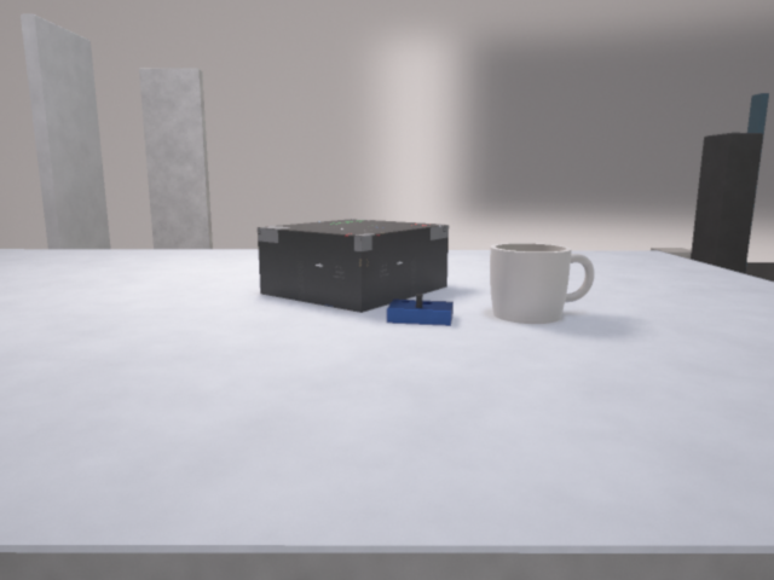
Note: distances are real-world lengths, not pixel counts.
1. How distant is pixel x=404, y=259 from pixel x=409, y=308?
roughly 11.4 cm
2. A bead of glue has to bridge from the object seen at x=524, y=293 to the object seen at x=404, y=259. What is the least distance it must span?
roughly 10.7 cm
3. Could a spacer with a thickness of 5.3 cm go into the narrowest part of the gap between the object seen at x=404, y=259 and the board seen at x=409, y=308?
no
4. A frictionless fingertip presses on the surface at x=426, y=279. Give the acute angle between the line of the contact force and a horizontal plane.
roughly 0 deg
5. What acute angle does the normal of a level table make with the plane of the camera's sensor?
roughly 11 deg
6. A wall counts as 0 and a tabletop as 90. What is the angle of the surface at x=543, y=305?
roughly 8 deg
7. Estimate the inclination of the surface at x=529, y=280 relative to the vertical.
roughly 3 deg
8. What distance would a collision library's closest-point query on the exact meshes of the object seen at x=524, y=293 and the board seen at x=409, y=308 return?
roughly 4.1 cm
